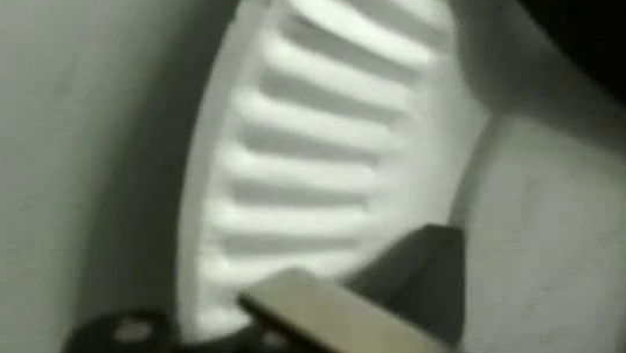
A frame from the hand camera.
The camera sees the white paper plate @ (x=326, y=37) at a depth of 13.1 cm.
The 3D distance between point (x=384, y=196) and the white paper plate @ (x=326, y=37) comes to 3.0 cm.
The depth at point (x=465, y=7) is 13.5 cm.
In this photo, of point (x=101, y=253) and point (x=403, y=131), the more distant one is point (x=101, y=253).
